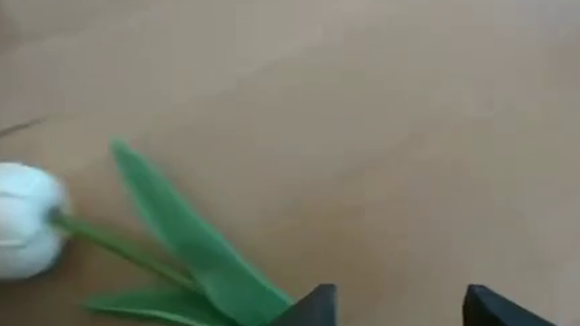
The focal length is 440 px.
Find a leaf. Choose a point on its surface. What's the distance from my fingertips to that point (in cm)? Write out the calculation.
Where the fingertips would meet: pixel (387, 305), depth ≈ 11.0 cm
Leaf: pixel (169, 305), depth ≈ 17.4 cm
Ahead = object depth - fingertip depth = 17.4 - 11.0 = 6.4 cm
Right of the fingertips ≈ -8.1 cm
Down from the fingertips ≈ 1.1 cm
Total distance = √(ahead² + right² + down²) = √(6.4² + (-8.1)² + 1.1²) = 10.4 cm
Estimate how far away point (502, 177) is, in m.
0.180
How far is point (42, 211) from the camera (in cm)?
15.2
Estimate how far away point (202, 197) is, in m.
0.174
